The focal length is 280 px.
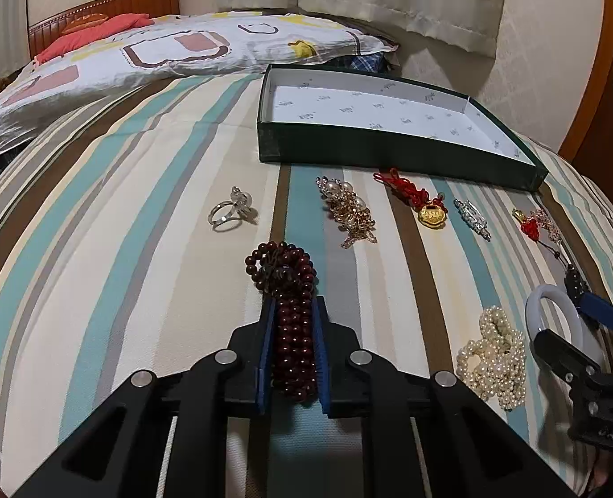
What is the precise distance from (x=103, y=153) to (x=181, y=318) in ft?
0.668

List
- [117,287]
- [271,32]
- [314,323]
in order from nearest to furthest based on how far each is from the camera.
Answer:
[314,323] < [117,287] < [271,32]

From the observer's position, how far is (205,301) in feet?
0.420

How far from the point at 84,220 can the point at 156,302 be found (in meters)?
0.097

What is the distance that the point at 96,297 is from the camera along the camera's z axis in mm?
117

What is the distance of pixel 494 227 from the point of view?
19.0 cm

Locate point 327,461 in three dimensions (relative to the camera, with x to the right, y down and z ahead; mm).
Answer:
(9, 86, 87)

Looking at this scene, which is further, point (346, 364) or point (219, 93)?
point (219, 93)

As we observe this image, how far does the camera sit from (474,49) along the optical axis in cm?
56.0

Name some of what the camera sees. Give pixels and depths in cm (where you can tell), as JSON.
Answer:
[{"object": "white bangle", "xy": [536, 311]}, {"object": "dark red bead bracelet", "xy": [288, 306]}, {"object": "striped bedcover", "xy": [117, 262], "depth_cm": 13.3}, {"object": "green box", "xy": [384, 155], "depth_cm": 20.7}]

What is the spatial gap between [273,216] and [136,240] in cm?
8.8

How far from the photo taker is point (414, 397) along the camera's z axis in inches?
2.48

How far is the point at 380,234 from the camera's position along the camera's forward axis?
170mm

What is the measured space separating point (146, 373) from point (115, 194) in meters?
0.165

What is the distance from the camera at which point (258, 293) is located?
0.443 ft

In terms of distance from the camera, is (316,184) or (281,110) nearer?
(316,184)

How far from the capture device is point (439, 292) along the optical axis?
145 millimetres

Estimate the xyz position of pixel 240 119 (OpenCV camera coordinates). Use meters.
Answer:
(-0.067, -0.132, 0.254)
